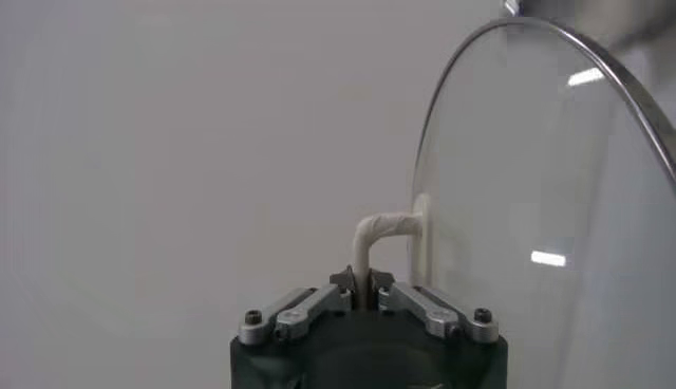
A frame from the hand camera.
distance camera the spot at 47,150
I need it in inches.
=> It's roughly 24.2 in from the lens.
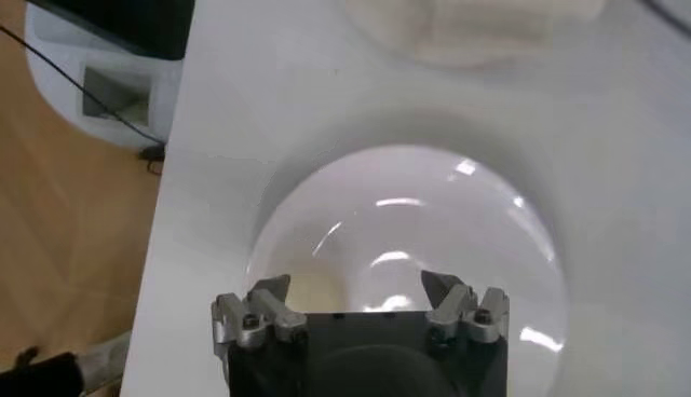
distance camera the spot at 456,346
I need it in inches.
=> It's roughly 5.8 in from the lens.
